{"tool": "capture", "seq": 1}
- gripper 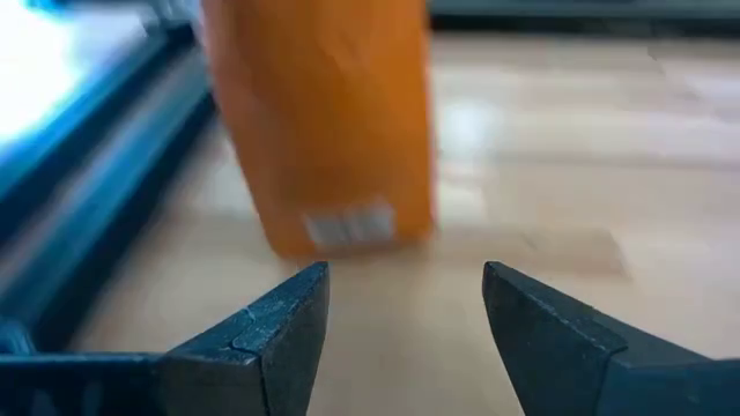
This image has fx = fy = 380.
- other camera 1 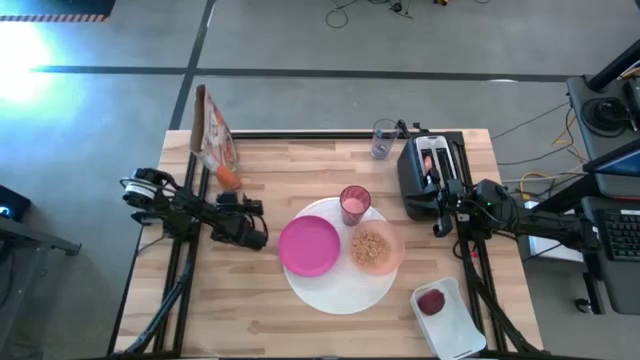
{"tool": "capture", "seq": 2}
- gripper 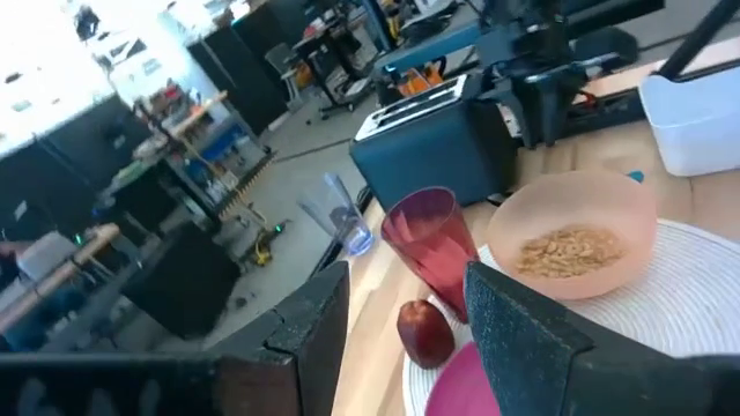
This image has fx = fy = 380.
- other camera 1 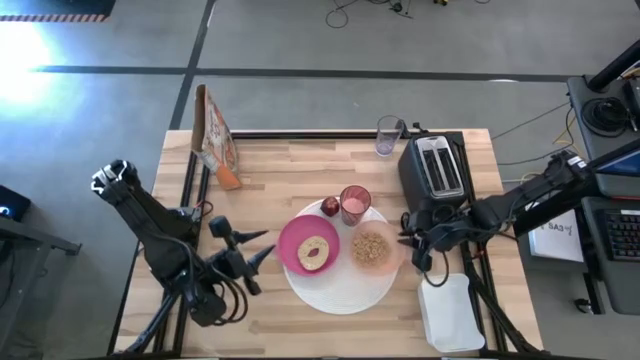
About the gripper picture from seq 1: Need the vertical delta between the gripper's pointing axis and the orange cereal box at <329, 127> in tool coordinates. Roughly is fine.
4 centimetres up.
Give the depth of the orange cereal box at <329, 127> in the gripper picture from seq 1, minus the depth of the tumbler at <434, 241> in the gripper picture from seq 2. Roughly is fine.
-27 centimetres.
